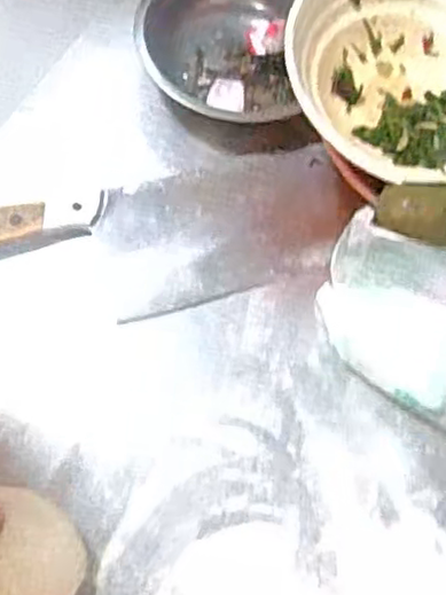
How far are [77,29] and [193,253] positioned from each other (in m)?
1.215

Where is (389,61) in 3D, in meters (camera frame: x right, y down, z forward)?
(0.122, -0.173, 0.536)

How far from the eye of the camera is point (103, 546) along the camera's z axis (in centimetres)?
46.8

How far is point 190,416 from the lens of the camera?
0.498 metres

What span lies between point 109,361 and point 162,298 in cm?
5.5

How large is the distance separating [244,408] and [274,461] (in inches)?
1.41

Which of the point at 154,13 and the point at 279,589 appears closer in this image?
the point at 279,589

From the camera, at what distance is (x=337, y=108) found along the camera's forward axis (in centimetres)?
52.0

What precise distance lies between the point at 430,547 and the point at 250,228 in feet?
0.743

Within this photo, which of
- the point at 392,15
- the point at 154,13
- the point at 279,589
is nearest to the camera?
the point at 279,589

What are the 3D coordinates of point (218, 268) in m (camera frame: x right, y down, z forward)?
(-0.004, -0.022, 0.529)

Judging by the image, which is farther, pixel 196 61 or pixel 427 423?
pixel 196 61

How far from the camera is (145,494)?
0.480 metres

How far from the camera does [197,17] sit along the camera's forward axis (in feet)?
1.981

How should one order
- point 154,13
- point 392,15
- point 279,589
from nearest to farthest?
point 279,589
point 392,15
point 154,13

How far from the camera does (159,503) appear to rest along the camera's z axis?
0.478 meters

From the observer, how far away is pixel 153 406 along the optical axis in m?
0.499

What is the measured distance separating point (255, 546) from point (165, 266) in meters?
0.182

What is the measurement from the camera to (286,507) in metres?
0.483

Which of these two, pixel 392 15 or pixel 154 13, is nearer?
pixel 392 15

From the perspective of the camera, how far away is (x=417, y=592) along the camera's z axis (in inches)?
18.81

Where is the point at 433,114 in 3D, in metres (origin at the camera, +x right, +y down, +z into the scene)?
(0.149, -0.130, 0.524)

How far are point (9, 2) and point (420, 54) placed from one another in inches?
51.61
